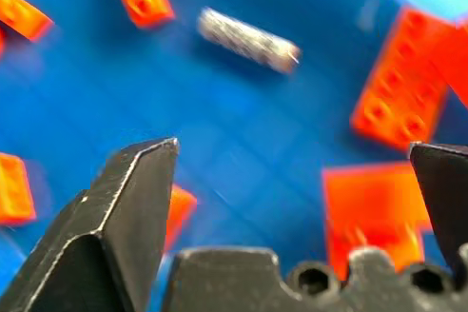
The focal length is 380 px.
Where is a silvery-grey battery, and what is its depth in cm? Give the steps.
Position in the image: (238, 36)
Edges: (242, 55), (254, 27)
Size in the image = sqrt((254 - 242)**2 + (55 - 27)**2) = 30 px
Physical size ~ 1.3 cm
Depth = focal length * physical size / size in the image = 380 * 1.3 / 30 = 16.5 cm
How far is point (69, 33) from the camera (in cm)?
19.4
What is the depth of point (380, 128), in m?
0.15
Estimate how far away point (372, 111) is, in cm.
15.6
